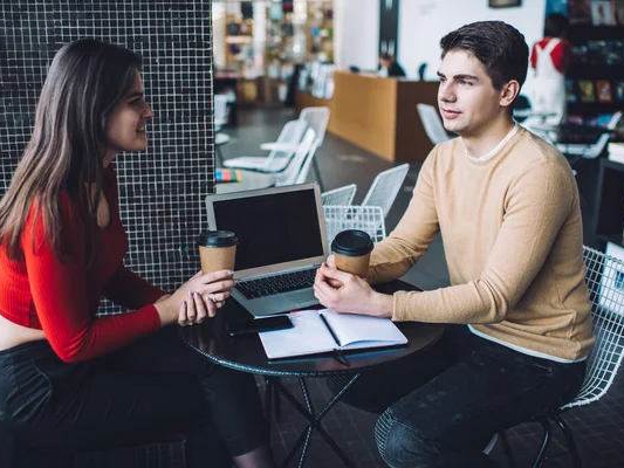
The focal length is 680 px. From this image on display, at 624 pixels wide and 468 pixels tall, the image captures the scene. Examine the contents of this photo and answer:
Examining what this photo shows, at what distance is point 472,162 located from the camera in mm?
1834

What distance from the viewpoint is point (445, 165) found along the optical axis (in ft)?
6.33

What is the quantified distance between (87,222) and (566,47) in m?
6.82

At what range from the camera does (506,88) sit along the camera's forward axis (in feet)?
5.69

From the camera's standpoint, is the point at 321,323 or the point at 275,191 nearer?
the point at 321,323

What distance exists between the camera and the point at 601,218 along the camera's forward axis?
3.91m

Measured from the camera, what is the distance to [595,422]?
267 cm

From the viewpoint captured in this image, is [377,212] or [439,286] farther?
[439,286]

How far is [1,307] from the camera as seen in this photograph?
151 cm

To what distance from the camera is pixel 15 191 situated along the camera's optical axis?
4.77ft

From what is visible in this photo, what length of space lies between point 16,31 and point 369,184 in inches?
192

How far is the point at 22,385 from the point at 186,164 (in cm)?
143

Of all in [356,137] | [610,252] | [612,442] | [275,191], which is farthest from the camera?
[356,137]

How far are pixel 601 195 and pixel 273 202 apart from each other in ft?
8.61

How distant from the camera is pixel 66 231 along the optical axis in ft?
4.69

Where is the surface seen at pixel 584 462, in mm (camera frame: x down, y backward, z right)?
(796, -2394, 949)

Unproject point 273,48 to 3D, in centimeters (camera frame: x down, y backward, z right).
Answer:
(-453, -1662, -94)

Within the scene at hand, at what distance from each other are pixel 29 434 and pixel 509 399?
44.3 inches

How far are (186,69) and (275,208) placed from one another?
1.04 m

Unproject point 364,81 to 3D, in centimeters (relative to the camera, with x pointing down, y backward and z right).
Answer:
(-212, -950, 73)

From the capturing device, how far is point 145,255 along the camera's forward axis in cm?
290

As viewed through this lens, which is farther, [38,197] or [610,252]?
[610,252]

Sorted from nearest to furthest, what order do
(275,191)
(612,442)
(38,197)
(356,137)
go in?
(38,197)
(275,191)
(612,442)
(356,137)
